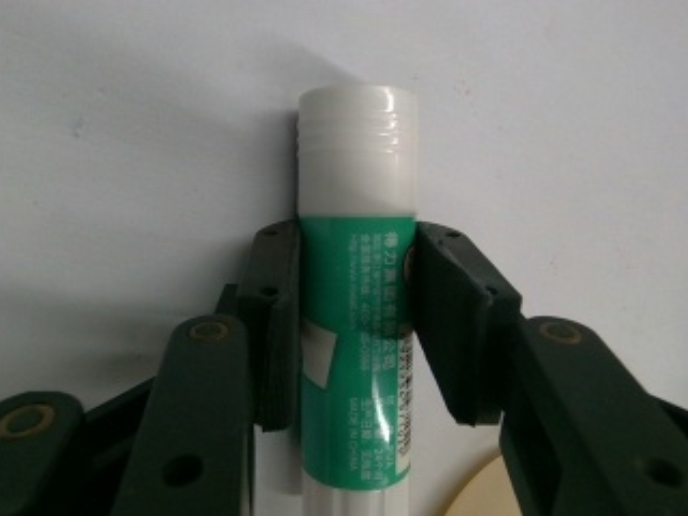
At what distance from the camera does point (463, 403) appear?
8.2 centimeters
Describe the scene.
A black two-fingered gripper is holding a green and white tube with printed text and a barcode. The background is a plain, pale surface. Part of a tan, rounded object shows at the bottom edge.
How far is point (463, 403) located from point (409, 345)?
1.5 centimeters
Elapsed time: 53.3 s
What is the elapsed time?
53.3 s
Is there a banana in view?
No, there is no banana in view.
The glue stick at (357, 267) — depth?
8.5 centimeters
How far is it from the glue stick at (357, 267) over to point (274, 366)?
2.4 centimeters
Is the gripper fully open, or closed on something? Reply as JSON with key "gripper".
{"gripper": "closed on something"}
